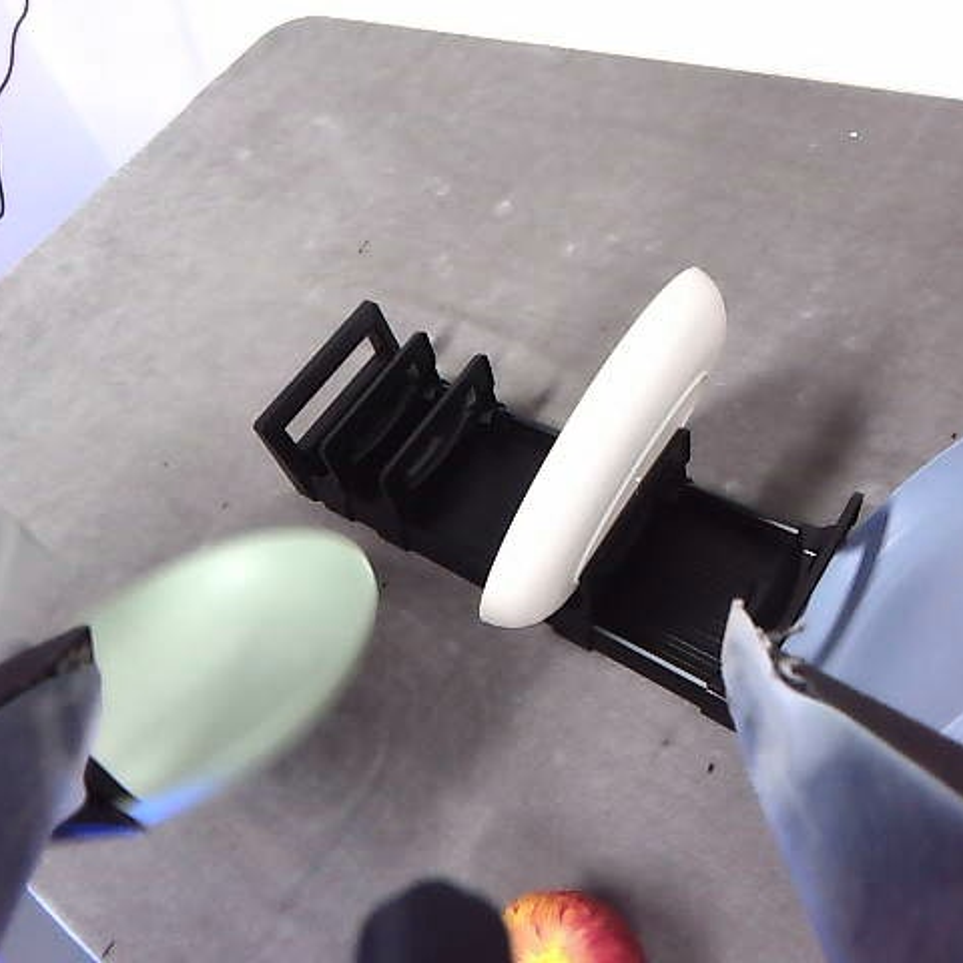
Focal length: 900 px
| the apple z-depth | 14.6 inches. |
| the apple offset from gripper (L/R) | 2.4 inches to the right. |
